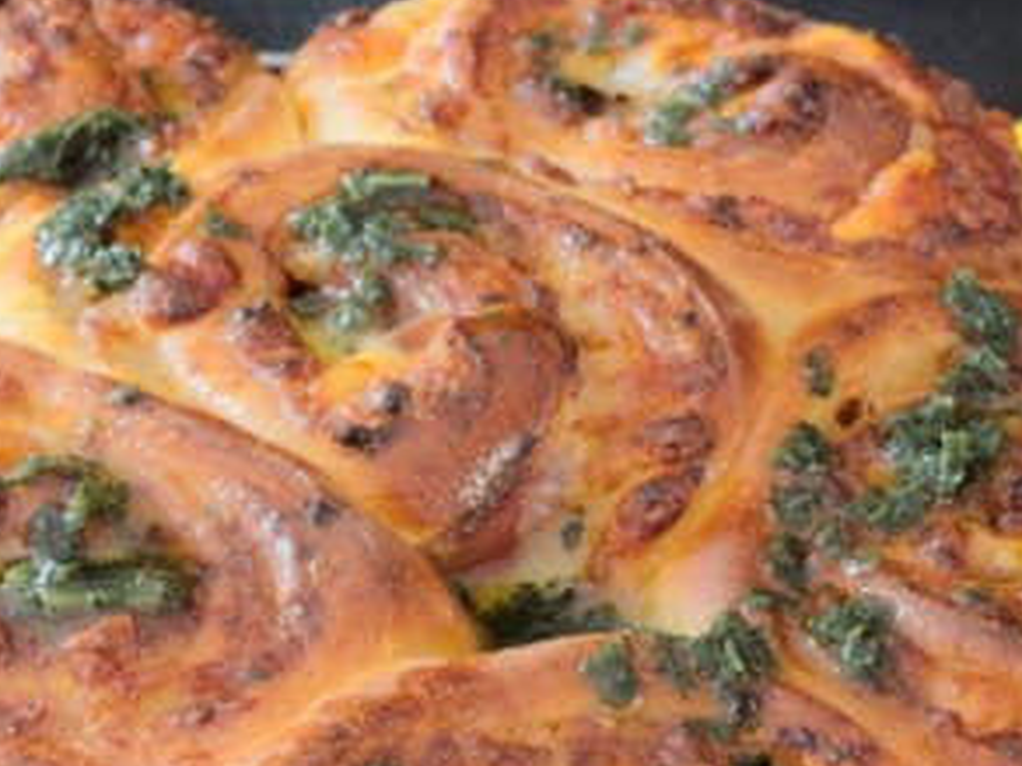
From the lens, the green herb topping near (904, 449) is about 50.2 cm away.
